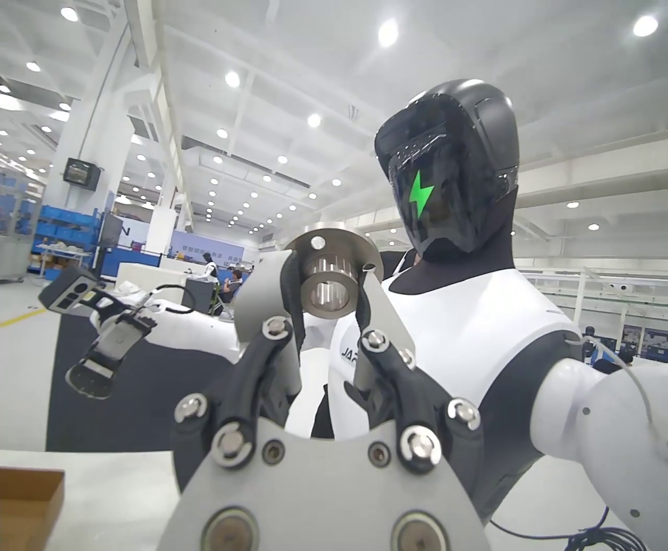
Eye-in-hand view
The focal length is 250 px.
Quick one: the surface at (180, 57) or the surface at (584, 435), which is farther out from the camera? the surface at (180, 57)
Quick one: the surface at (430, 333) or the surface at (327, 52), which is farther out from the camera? the surface at (327, 52)
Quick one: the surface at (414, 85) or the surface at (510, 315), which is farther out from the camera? the surface at (414, 85)
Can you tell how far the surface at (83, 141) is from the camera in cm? ~397 cm
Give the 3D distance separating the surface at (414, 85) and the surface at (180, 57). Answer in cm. ~418 cm
